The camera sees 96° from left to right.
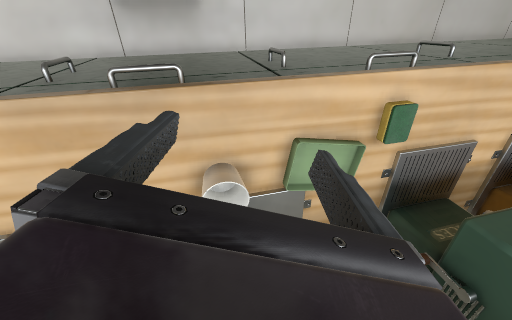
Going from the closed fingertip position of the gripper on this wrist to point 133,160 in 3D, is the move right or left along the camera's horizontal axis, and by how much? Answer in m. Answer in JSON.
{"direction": "left", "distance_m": 0.050}

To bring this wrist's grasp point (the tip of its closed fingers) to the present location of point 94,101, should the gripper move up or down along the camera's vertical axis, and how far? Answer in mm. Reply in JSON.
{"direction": "up", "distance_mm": 88}

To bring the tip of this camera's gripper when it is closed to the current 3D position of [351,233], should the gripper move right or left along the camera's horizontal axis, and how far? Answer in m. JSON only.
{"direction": "right", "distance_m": 0.039}

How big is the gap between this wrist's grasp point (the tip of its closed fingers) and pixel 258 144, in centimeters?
32.7

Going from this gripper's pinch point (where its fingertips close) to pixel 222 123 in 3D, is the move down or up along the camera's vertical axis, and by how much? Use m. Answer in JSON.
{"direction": "up", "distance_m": 0.062}

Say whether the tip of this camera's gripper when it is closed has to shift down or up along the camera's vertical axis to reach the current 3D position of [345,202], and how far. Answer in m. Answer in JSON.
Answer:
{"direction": "down", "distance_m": 0.036}

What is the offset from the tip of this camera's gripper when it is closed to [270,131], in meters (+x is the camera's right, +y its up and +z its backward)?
(0.038, 0.050, -0.317)

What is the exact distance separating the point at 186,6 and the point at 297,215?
1.08 meters

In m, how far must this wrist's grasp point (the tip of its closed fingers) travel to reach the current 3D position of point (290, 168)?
0.36

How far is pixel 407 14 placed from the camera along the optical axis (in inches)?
53.28

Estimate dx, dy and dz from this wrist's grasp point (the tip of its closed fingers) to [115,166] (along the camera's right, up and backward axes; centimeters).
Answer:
(-5.1, -1.4, 9.0)

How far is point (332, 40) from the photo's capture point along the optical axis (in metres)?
1.32

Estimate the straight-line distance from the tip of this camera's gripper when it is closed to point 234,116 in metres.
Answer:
0.29

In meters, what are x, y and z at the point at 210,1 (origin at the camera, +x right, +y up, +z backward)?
(-0.216, 0.753, -1.102)

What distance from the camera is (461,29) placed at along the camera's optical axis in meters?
1.48

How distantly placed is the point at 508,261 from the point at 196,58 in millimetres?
1033

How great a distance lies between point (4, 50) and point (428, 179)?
68.09 inches

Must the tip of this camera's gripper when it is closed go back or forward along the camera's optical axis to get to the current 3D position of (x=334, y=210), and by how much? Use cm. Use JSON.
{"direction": "back", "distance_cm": 4.5}

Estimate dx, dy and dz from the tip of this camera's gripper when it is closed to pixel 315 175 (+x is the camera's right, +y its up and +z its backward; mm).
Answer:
(53, -24, 4)

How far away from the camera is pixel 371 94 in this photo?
51.6cm
